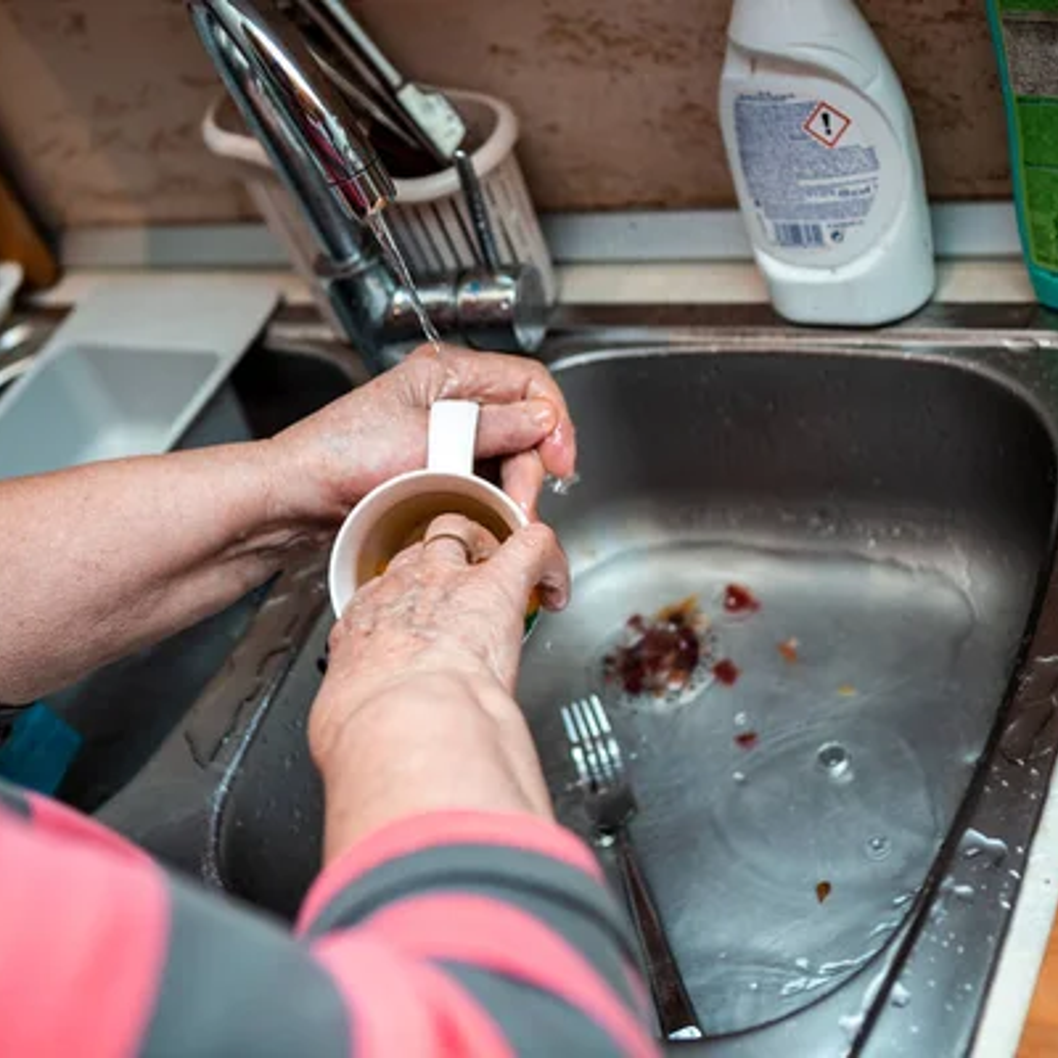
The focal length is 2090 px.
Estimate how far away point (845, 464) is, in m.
1.063
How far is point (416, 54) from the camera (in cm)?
109.1
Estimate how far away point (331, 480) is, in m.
0.931
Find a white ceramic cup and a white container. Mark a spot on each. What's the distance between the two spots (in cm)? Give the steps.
White ceramic cup: at (421, 503), depth ≈ 87.9 cm
White container: at (416, 199), depth ≈ 103.4 cm
Offset across the image ≈ 15.2 cm
Depth offset = 103.4 - 87.9 = 15.5 cm
Total distance = √(offset across the image² + depth offset²) = √(15.2² + 15.5²) = 21.7 cm
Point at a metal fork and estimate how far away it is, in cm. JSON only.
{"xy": [614, 837], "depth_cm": 100.4}
